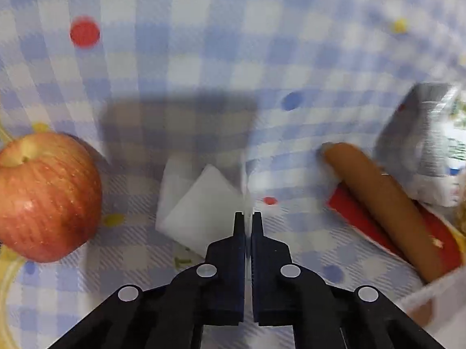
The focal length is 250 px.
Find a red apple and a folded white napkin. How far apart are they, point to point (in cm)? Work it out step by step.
Red apple: at (40, 195), depth ≈ 8.8 cm
Folded white napkin: at (199, 207), depth ≈ 13.2 cm
Difference across the image ≈ 7.2 cm
Depth difference = 13.2 - 8.8 = 4.4 cm
Distance = √(difference across the image² + depth difference²) = √(7.2² + 4.4²) = 8.4 cm
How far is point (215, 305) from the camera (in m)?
0.07
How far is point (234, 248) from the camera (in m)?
0.09
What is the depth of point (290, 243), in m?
0.15
